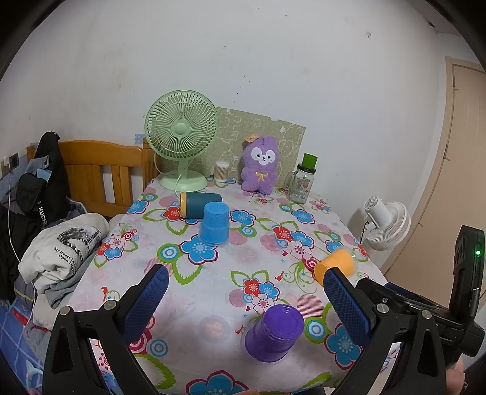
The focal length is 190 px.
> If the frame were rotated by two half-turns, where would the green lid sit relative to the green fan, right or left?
right
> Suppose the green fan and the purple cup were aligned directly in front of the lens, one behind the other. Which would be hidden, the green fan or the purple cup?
the green fan
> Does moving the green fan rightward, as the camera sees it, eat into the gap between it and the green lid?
yes
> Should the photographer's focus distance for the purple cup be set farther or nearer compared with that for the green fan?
nearer
